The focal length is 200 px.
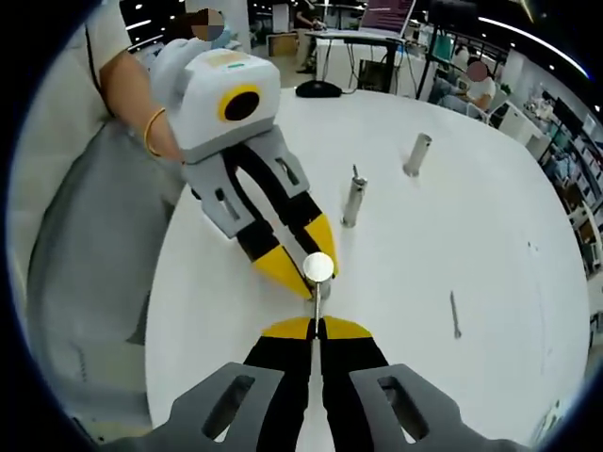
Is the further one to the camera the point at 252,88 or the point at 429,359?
the point at 429,359

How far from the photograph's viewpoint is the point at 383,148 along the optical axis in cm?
29.1

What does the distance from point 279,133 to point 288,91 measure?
0.389 m

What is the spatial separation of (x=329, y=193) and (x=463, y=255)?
18.7cm

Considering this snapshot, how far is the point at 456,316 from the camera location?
156 mm

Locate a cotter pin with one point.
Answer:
[317,303]

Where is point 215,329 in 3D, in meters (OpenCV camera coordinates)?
(-0.090, 0.093, 0.155)

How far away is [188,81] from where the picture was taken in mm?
66

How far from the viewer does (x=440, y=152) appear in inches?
11.77

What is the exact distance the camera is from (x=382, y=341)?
0.152 meters

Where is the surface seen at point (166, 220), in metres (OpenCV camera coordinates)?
(-0.224, -0.014, 0.249)

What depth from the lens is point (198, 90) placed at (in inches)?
2.70

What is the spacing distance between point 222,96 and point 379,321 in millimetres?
204

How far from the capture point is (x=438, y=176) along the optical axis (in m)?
0.262

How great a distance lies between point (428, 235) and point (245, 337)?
223 millimetres

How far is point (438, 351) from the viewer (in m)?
0.140

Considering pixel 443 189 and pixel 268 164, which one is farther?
pixel 443 189

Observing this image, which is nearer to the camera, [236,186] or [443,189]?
[236,186]
